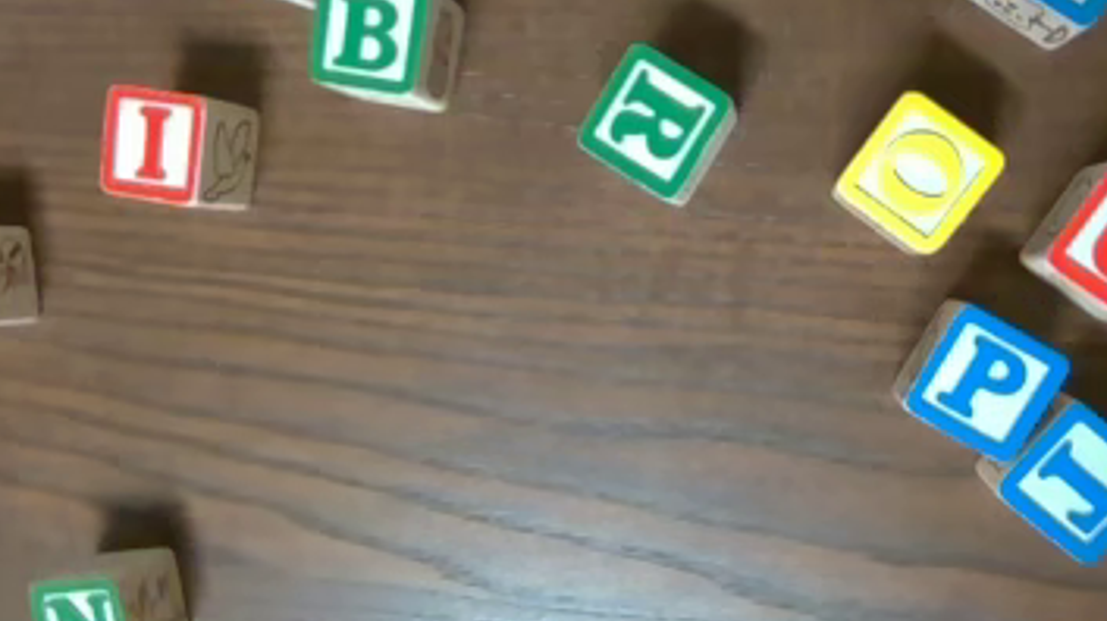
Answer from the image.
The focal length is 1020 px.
<question>After rotating the photo 90 degrees counterclockwise, is the yellow block seen at (923, 170) lower or higher than the green cube seen at (387, 17)?</question>
<answer>higher</answer>
<question>To carry something from the green cube seen at (387, 17) over to the green block seen at (660, 123), which direction in the camera image does the arm travel, left or right?</question>
<answer>right</answer>
<question>Picture this frame reflected across its vertical center line. On which side of the green block seen at (660, 123), left or right, does the yellow block seen at (923, 170) land?</question>
<answer>left</answer>
